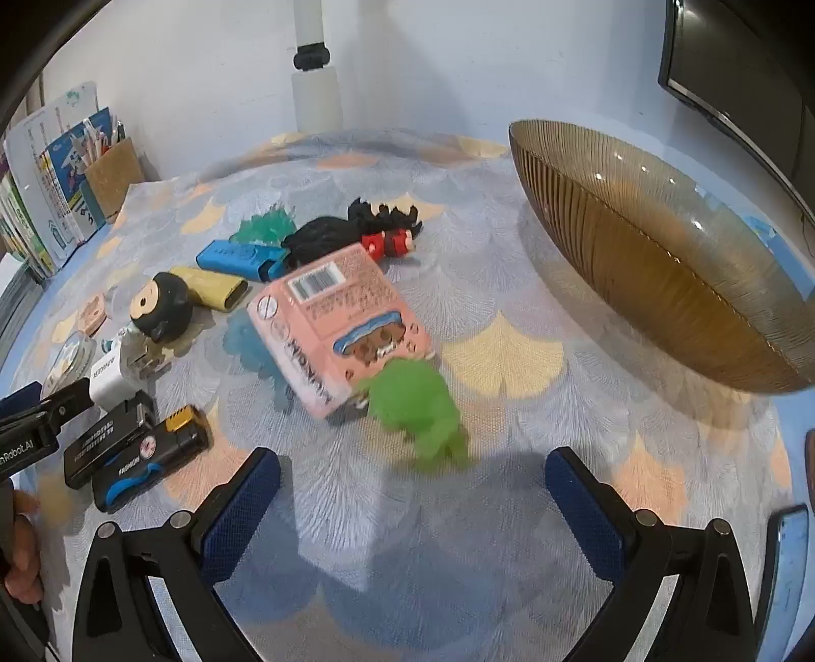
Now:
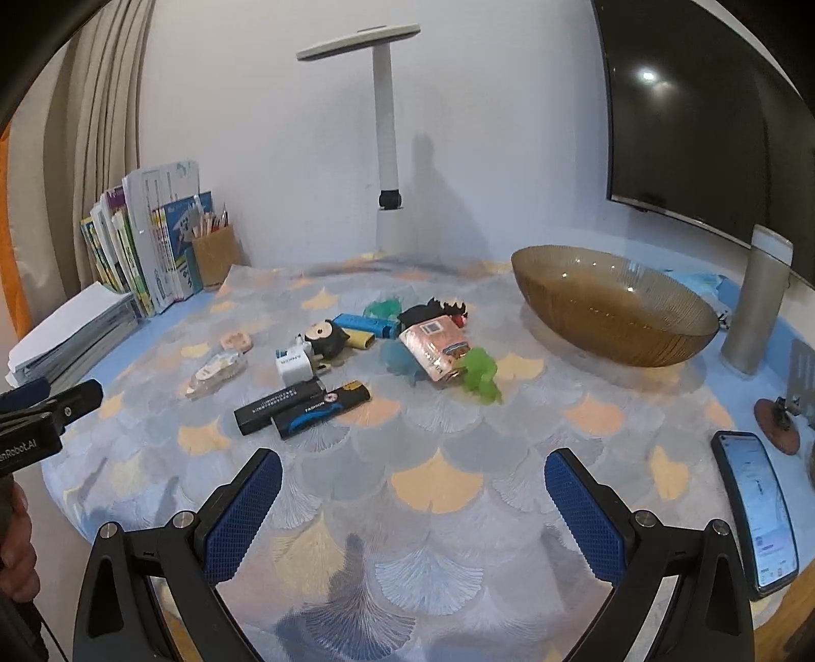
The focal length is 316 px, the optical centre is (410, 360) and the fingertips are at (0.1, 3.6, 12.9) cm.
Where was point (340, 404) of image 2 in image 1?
[158, 464]
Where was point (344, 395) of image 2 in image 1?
[164, 443]
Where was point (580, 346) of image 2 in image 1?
[623, 314]
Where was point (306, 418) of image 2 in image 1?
[123, 486]
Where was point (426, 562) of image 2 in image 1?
out of view
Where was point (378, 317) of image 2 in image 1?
[259, 243]
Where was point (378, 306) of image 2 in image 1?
[254, 227]
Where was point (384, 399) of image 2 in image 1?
[233, 442]
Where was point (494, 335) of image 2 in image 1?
[469, 270]
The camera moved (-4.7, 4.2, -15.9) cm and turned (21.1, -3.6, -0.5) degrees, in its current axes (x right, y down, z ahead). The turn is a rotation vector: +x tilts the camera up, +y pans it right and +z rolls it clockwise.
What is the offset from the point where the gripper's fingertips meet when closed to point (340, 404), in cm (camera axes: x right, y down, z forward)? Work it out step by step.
Match in image 1: (158, 464)
Lens distortion: too large to triangulate
Depth ≈ 23.9 cm
Right of the camera ≈ -5.5 cm
Down from the camera ≈ 3.4 cm
Offset = (right, down, depth) - fingertips = (-5.5, 3.4, 23.9) - (0.1, 3.6, 12.9) = (-5.6, -0.2, 11.0) cm
Is that point where the fingertips would close? no
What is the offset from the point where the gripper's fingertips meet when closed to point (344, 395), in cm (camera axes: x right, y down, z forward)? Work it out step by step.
Match in image 1: (164, 443)
Lens distortion: too large to triangulate
Depth ≈ 24.5 cm
Right of the camera ≈ -5.3 cm
Down from the camera ≈ 2.8 cm
Offset = (right, down, depth) - fingertips = (-5.3, 2.8, 24.5) - (0.1, 3.6, 12.9) = (-5.4, -0.8, 11.6) cm
Is that point where the fingertips would close? no
